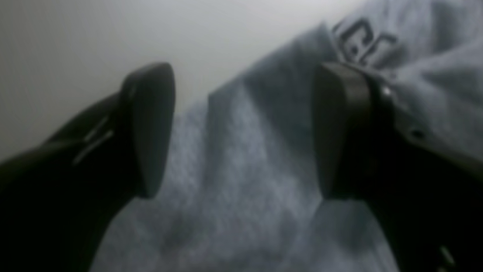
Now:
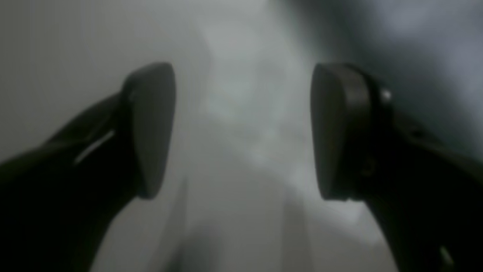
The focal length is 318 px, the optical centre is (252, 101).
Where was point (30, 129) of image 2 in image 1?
hidden
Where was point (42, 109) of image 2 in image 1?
hidden
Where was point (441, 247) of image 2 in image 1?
on the gripper
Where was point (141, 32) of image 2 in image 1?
hidden
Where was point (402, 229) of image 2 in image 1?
on the gripper
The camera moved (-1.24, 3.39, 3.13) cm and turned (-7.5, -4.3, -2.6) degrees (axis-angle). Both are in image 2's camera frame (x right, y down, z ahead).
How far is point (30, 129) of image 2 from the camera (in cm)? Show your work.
In image 1: hidden, so can't triangulate
Depth by eye ≈ 15.4 cm
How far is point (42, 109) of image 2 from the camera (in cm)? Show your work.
In image 1: hidden, so can't triangulate
Depth by eye ≈ 15.4 cm
